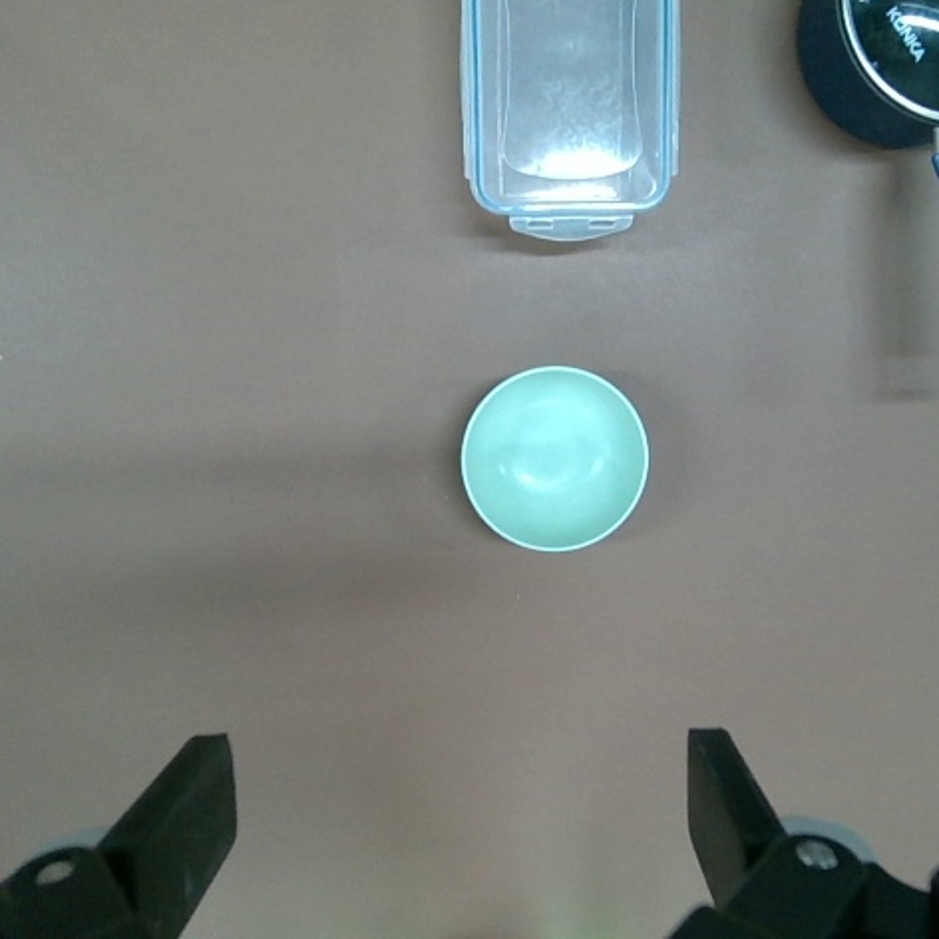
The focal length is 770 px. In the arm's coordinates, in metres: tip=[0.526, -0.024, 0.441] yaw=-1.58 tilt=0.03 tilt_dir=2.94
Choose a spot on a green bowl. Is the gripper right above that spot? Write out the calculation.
Green bowl: at (554, 440)
Spot straight below the gripper: (496, 459)
Error right in the picture ≈ 0.045 m
Error up in the picture ≈ 0.012 m
Picture right, in the arm's axes = (cos(yaw), sin(yaw)) = (cos(-1.58), sin(-1.58)) = (-0.009, -1.000)
Picture up, in the arm's axes = (-sin(yaw), cos(yaw)) = (1.000, -0.009)
Move = error right × picture right + error up × picture up = 0.045 × (-0.009, -1.000) + 0.012 × (1.000, -0.009) = (0.012, -0.045) m
Goal = tip + move = (0.526, -0.024) + (0.012, -0.045) = (0.538, -0.069) m
Distance to move = √(0.012² + (-0.045)²) = 0.047 m
Lined up (within 0.02 m)? 0.047 ≥ 0.02, so no
